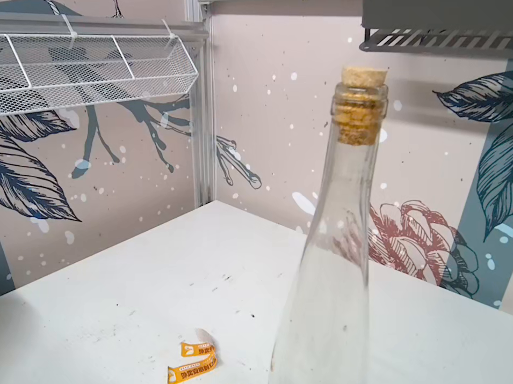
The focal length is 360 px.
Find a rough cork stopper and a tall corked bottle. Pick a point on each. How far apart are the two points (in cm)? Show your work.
Rough cork stopper: pixel (361, 96), depth ~ 18.7 cm
Tall corked bottle: pixel (321, 348), depth ~ 24.0 cm
Gap across the image ~ 13.7 cm
Depth gap = 24.0 - 18.7 = 5.3 cm
Distance = sqrt(gap across the image**2 + depth gap**2) = sqrt(13.7**2 + 5.3**2) = 14.7 cm
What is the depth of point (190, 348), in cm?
47.2
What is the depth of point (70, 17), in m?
0.56
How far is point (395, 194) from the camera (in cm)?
63.4
